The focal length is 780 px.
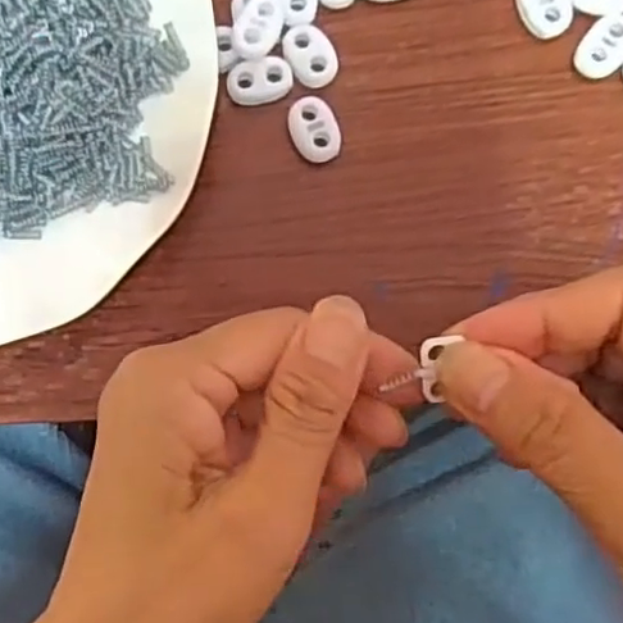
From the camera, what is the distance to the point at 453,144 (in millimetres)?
290

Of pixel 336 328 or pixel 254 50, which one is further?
pixel 254 50

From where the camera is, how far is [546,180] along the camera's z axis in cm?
29.1

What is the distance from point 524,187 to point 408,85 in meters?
0.054

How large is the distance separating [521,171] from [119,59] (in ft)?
0.467

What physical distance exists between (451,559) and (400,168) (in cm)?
21.7

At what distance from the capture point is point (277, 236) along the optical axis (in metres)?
0.279

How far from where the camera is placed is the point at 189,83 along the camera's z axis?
26.4 centimetres

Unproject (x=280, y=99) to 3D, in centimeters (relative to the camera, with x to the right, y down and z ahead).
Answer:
(-1.2, -7.4, 28.4)

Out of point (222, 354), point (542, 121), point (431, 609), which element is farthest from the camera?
point (431, 609)

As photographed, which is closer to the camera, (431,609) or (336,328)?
(336,328)

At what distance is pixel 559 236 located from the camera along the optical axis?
28.8 centimetres

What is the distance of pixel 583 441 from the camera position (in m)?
0.192

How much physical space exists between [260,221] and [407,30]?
0.084m

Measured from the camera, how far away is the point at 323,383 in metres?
0.197

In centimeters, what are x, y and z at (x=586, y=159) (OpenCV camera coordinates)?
(9.2, -5.1, 29.4)

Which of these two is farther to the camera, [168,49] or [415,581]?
[415,581]

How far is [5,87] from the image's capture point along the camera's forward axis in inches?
10.15

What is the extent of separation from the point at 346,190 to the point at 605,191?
88 millimetres

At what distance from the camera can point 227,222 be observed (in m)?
0.275

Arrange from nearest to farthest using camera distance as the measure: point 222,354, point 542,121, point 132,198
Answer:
point 222,354 < point 132,198 < point 542,121

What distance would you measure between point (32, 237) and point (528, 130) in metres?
0.175

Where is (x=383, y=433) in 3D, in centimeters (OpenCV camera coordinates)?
(1.9, 3.5, 22.2)
